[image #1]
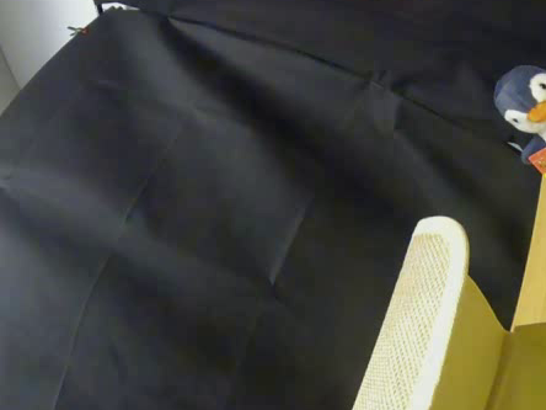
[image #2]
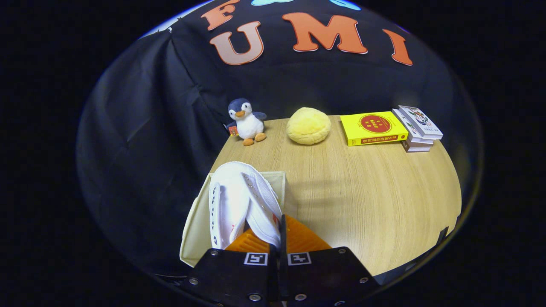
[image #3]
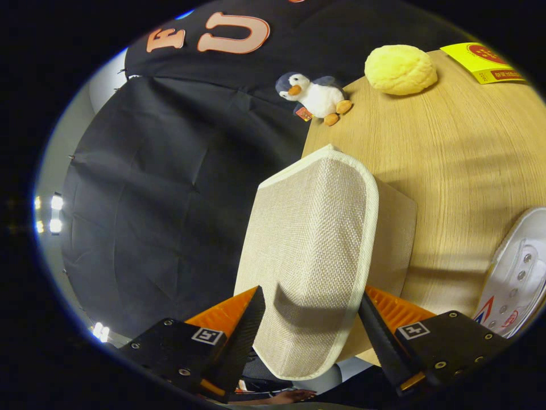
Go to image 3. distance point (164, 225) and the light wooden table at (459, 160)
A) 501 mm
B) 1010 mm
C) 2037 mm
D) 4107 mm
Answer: B
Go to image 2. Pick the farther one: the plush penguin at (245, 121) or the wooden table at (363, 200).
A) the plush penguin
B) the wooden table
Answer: A
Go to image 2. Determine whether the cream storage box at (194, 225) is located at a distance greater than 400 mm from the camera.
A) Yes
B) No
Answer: B
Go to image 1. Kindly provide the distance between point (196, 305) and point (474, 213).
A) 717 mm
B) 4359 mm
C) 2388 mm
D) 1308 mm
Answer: A
